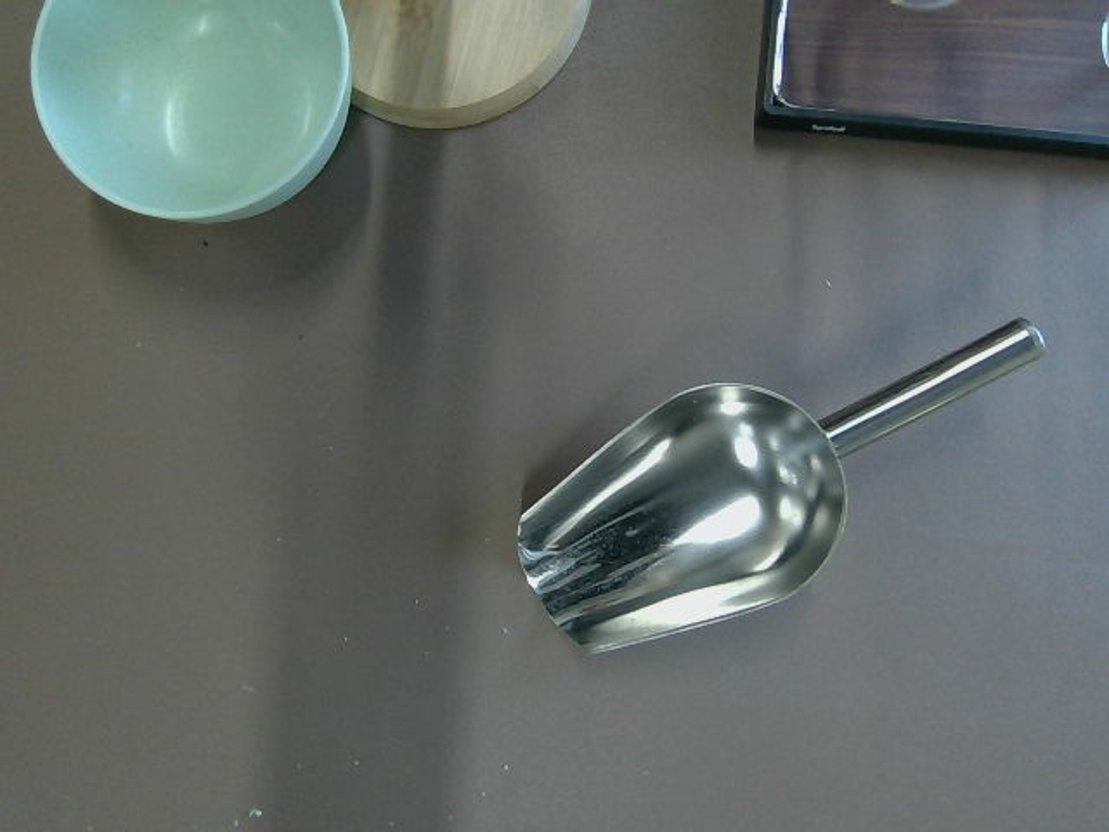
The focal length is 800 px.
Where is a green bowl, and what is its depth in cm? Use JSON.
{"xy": [182, 96], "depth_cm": 38.3}
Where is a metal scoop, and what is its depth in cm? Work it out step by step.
Position in the image: (687, 513)
Endpoints: (761, 388), (818, 568)
Span in the image = √((818 - 761)² + (568 - 388)²) = 189 px
Actual span ≈ 8.0 cm
Depth = focal length · actual span / span in the image = 800 · 8.0 / 189 = 33.9 cm
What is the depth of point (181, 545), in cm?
38.1
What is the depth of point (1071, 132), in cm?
37.7
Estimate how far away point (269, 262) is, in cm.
38.7
